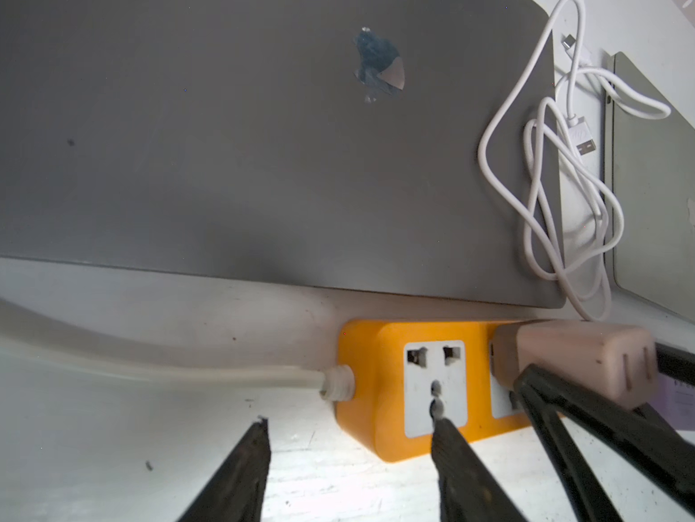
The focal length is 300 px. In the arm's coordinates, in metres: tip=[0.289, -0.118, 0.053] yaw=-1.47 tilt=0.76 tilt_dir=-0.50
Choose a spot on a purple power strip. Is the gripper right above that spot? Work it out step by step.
Purple power strip: at (691, 409)
Where the gripper would land: (303, 399)
Offset right in the picture ≈ 0.299 m
Offset up in the picture ≈ -0.037 m
Picture right, in the arm's axes = (cos(yaw), sin(yaw)) = (cos(-1.47), sin(-1.47)) = (0.101, -0.995)
Picture up, in the arm's axes = (-sin(yaw), cos(yaw)) = (0.995, 0.101)
Move = offset right · picture right + offset up · picture up = 0.299 · (0.101, -0.995) + (-0.037) · (0.995, 0.101) = (-0.007, -0.301) m
Goal = tip + move = (0.289, -0.118) + (-0.007, -0.301) = (0.282, -0.419) m
Length of the move = √((-0.007)² + (-0.301)²) = 0.301 m
Lined up (within 0.02 m)? 0.301 ≥ 0.02, so no
